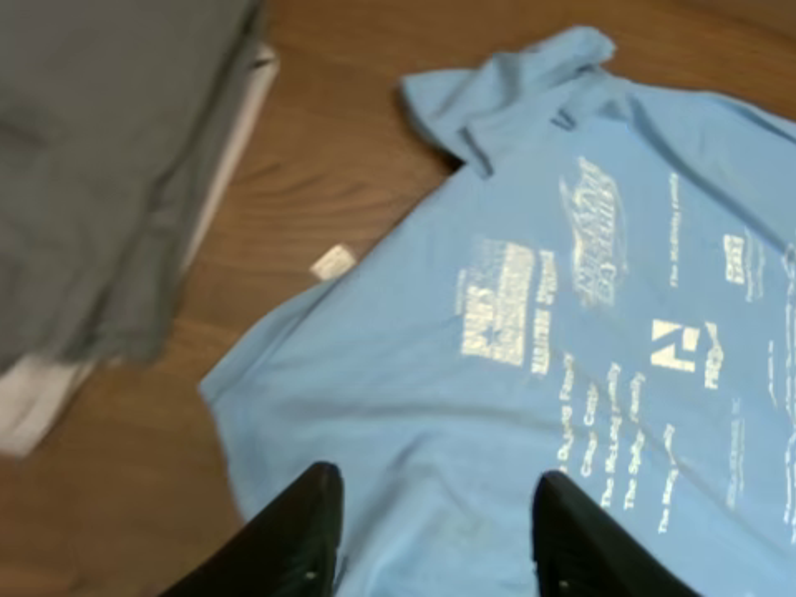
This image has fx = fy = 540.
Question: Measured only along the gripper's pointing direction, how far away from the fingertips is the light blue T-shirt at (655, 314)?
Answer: Approximately 31.5cm.

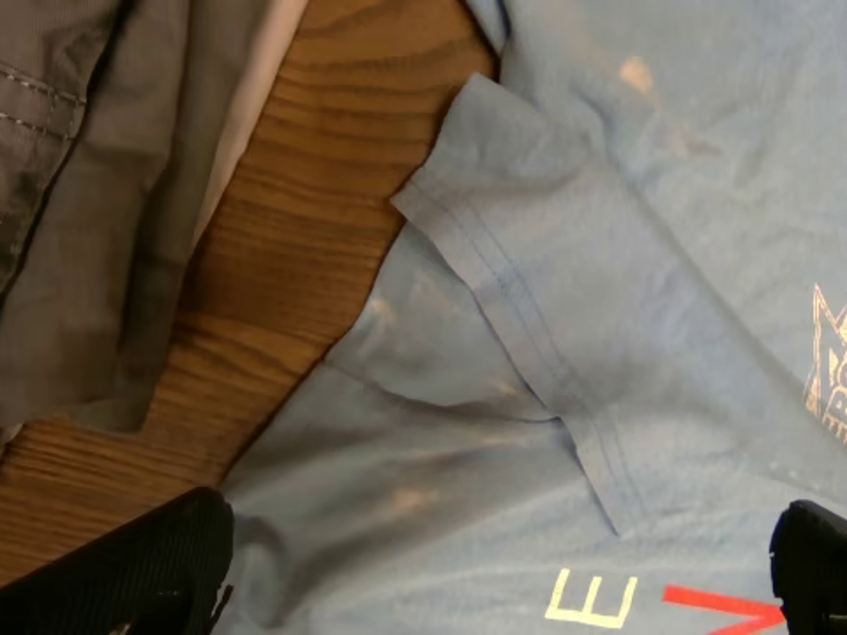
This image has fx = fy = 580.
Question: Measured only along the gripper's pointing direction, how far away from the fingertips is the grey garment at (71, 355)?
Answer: Approximately 4.3cm.

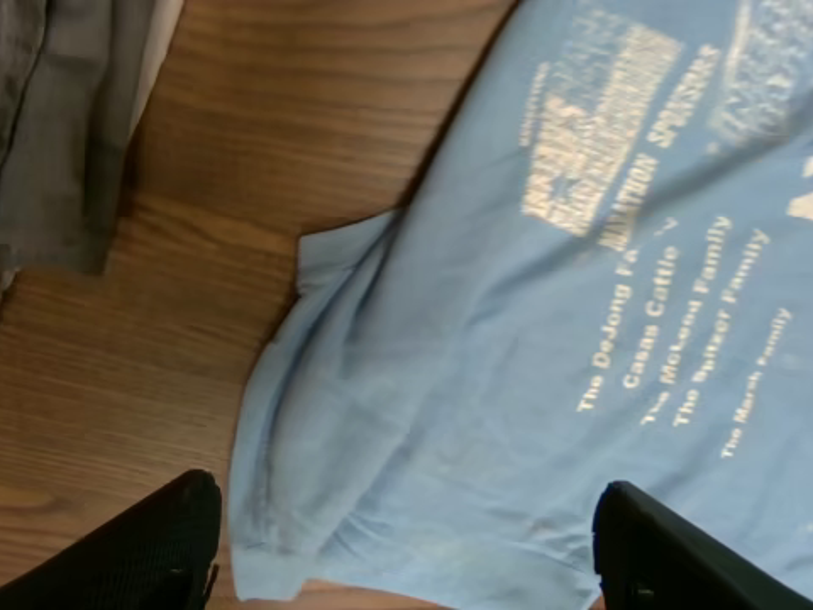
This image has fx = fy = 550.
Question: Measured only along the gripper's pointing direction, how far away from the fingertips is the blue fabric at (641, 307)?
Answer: Approximately 17.9cm.

